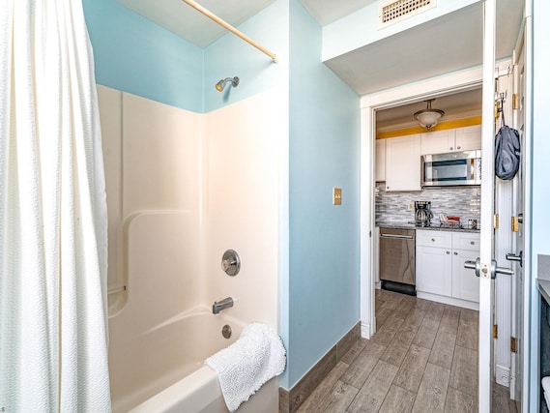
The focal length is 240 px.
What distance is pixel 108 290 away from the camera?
1.46 metres

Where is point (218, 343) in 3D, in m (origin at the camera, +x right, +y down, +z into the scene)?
(-0.38, 0.94, 1.69)

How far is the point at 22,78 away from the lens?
72cm

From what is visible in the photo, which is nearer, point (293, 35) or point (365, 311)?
point (293, 35)

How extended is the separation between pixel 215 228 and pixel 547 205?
5.91ft

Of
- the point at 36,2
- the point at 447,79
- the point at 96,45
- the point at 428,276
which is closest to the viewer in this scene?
the point at 36,2

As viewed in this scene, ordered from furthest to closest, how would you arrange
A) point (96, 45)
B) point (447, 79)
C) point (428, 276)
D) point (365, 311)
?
point (428, 276) → point (365, 311) → point (447, 79) → point (96, 45)

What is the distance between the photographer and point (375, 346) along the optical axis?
2026 millimetres

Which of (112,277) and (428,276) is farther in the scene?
(428,276)

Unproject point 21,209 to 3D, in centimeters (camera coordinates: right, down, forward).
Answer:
(-70, 1, 71)

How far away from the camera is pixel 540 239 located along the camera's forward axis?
985mm

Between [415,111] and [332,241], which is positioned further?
[415,111]

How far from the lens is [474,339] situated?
2041 mm

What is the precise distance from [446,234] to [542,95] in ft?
7.13

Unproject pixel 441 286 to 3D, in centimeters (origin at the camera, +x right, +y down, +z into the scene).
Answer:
(199, 96, 282)

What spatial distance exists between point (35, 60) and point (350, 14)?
5.45 feet

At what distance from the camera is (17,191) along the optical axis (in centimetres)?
72

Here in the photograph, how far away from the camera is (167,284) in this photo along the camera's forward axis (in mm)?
1699

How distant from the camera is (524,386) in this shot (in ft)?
3.32

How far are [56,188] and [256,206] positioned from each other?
0.94 meters

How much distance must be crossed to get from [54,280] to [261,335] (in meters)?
0.97

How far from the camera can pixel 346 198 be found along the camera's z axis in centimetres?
199

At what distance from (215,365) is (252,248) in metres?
0.65
